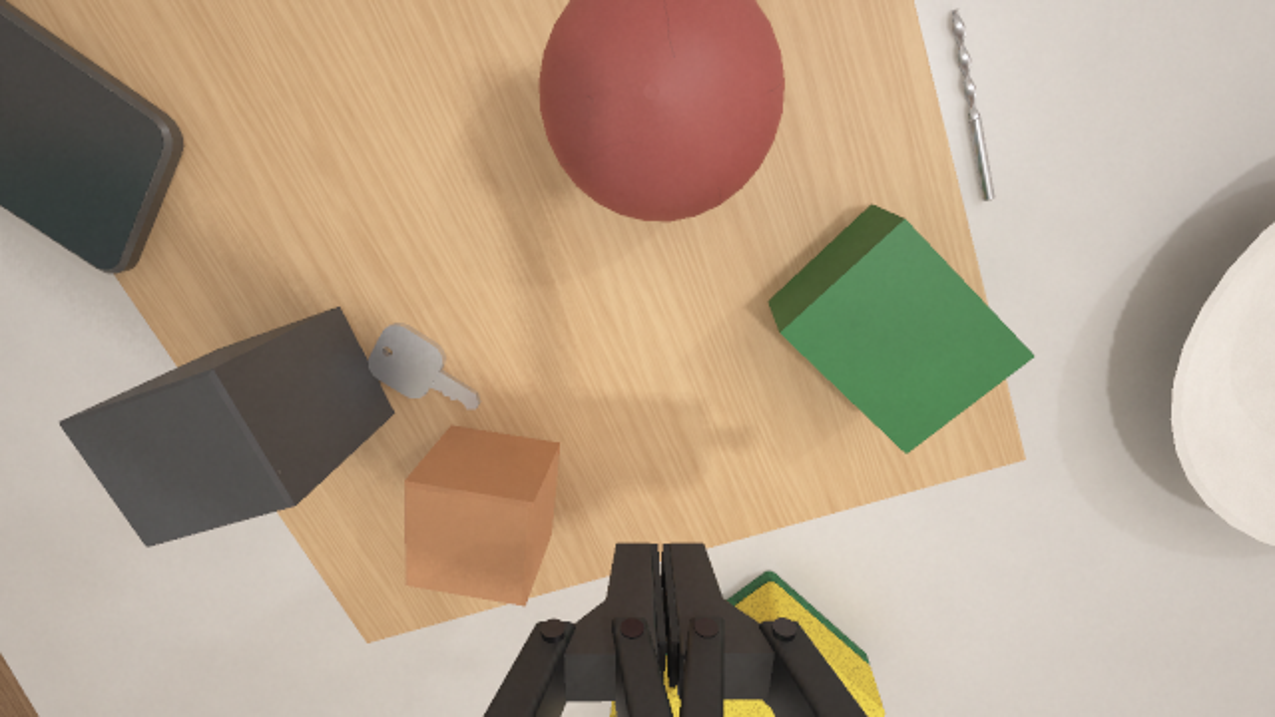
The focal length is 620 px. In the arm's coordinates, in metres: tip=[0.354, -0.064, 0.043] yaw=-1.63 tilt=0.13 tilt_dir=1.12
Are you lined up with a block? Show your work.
Block: pixel (895, 327)
Spot straight below the gripper: (675, 397)
Error right in the picture ≈ 0.065 m
Error up in the picture ≈ 0.043 m
Picture right, in the arm's axes = (cos(yaw), sin(yaw)) = (cos(-1.63), sin(-1.63)) = (-0.059, -0.998)
Picture up, in the arm's axes = (-sin(yaw), cos(yaw)) = (0.998, -0.059)
Move = error right × picture right + error up × picture up = 0.065 × (-0.059, -0.998) + 0.043 × (0.998, -0.059) = (0.039, -0.067) m
Goal = tip + move = (0.354, -0.064) + (0.039, -0.067) = (0.393, -0.131) m
Length of the move = √(0.039² + (-0.067)²) = 0.078 m
Lined up (within 0.02 m)? 0.078 ≥ 0.02, so no
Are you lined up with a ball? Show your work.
Ball: pixel (662, 102)
Spot straight below the gripper: (675, 397)
Error right in the picture ≈ -0.005 m
Error up in the picture ≈ 0.102 m
Picture right, in the arm's axes = (cos(yaw), sin(yaw)) = (cos(-1.63), sin(-1.63)) = (-0.059, -0.998)
Picture up, in the arm's axes = (-sin(yaw), cos(yaw)) = (0.998, -0.059)
Move = error right × picture right + error up × picture up = -0.005 × (-0.059, -0.998) + 0.102 × (0.998, -0.059) = (0.102, -0.001) m
Goal = tip + move = (0.354, -0.064) + (0.102, -0.001) = (0.456, -0.065) m
Length of the move = √(0.102² + (-0.001)²) = 0.102 m
Lined up (within 0.02 m)? 0.102 ≥ 0.02, so no
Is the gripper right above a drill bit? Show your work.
Drill bit: pixel (973, 112)
Spot straight below the gripper: (675, 397)
Error right in the picture ≈ 0.088 m
Error up in the picture ≈ 0.103 m
Picture right, in the arm's axes = (cos(yaw), sin(yaw)) = (cos(-1.63), sin(-1.63)) = (-0.059, -0.998)
Picture up, in the arm's axes = (-sin(yaw), cos(yaw)) = (0.998, -0.059)
Move = error right × picture right + error up × picture up = 0.088 × (-0.059, -0.998) + 0.103 × (0.998, -0.059) = (0.098, -0.094) m
Goal = tip + move = (0.354, -0.064) + (0.098, -0.094) = (0.452, -0.158) m
Length of the move = √(0.098² + (-0.094)²) = 0.136 m
Lined up (within 0.02 m)? 0.136 ≥ 0.02, so no
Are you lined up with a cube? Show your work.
Cube: pixel (481, 514)
Spot straight below the gripper: (675, 397)
Error right in the picture ≈ -0.063 m
Error up in the picture ≈ -0.029 m
Picture right, in the arm's axes = (cos(yaw), sin(yaw)) = (cos(-1.63), sin(-1.63)) = (-0.059, -0.998)
Picture up, in the arm's axes = (-sin(yaw), cos(yaw)) = (0.998, -0.059)
Move = error right × picture right + error up × picture up = -0.063 × (-0.059, -0.998) + (-0.029) × (0.998, -0.059) = (-0.025, 0.065) m
Goal = tip + move = (0.354, -0.064) + (-0.025, 0.065) = (0.329, 0.001) m
Length of the move = √((-0.025)² + 0.065²) = 0.070 m
Lined up (within 0.02 m)? 0.070 ≥ 0.02, so no
